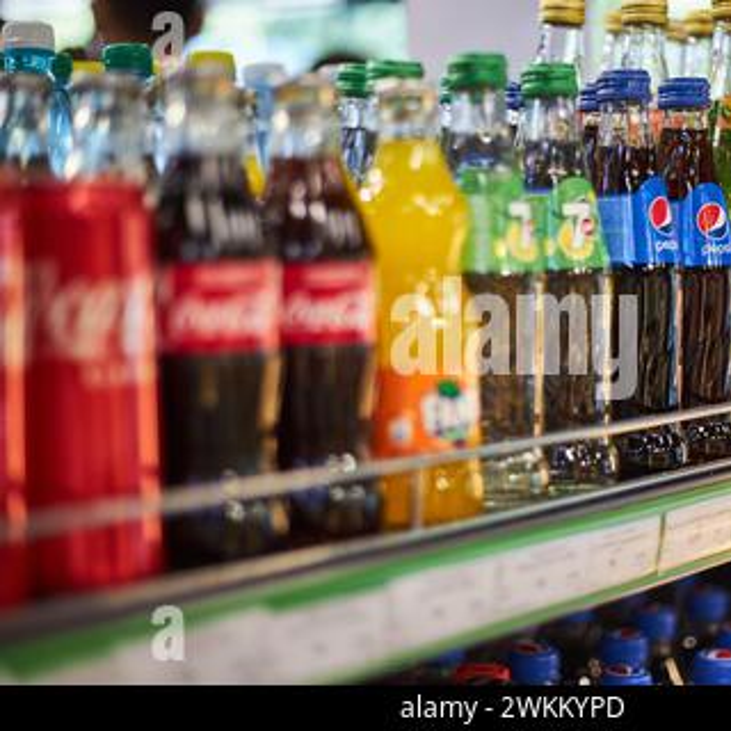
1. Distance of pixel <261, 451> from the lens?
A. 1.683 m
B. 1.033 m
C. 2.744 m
B.
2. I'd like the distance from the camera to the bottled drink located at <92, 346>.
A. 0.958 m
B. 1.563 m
A.
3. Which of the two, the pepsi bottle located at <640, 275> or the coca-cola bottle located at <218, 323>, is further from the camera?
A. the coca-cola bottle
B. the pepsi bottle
B.
